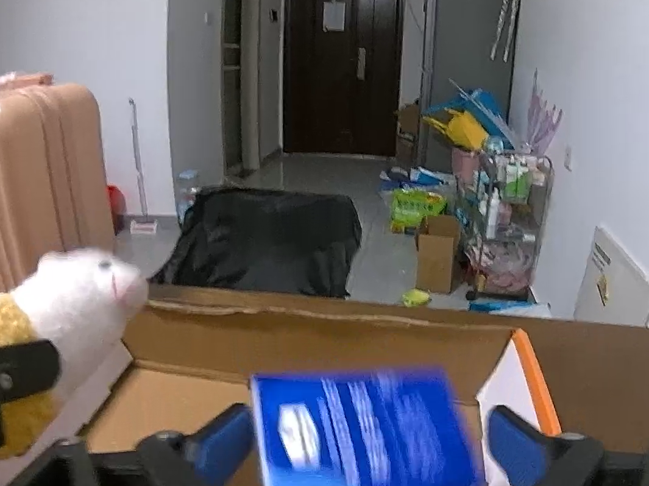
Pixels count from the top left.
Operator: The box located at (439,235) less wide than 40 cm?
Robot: yep
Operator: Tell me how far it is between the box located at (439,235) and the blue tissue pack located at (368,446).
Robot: approx. 1990 mm
